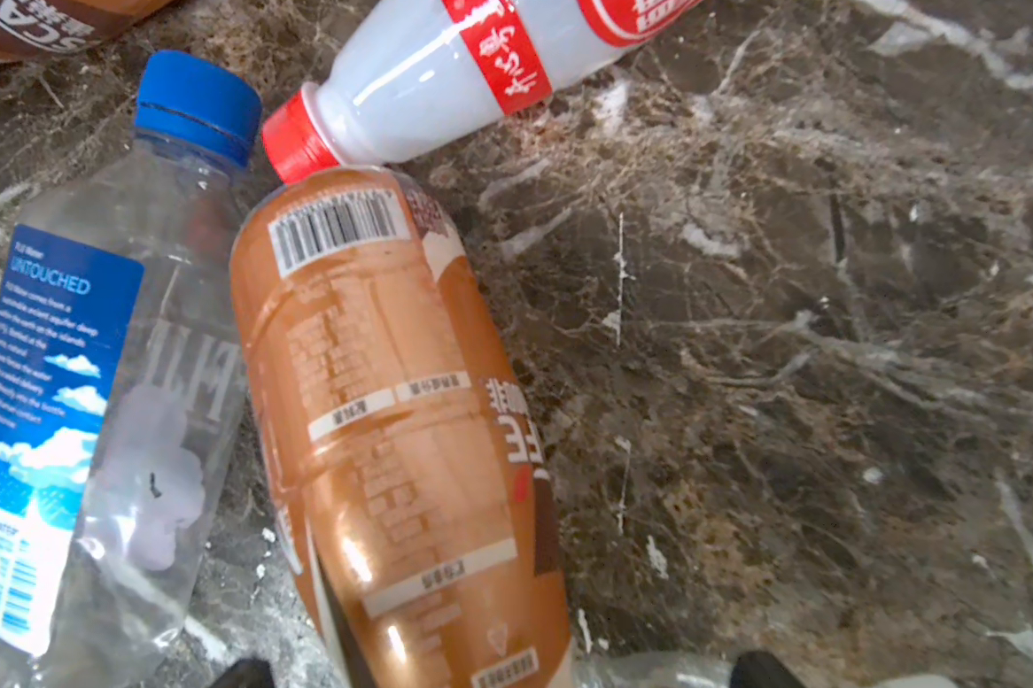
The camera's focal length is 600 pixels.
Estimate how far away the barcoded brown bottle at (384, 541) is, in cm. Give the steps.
Actual span ≈ 5.2 cm
Edges: (290, 562), (554, 505)
Apparent span = √((554 − 290)² + (562 − 505)²) = 270 px
Distance from the camera = focal length × actual span ÷ apparent span = 600 × 5.2 ÷ 270 = 11.6 cm
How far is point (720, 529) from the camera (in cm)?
15.5
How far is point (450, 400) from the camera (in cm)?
11.5
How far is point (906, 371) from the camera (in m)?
0.149
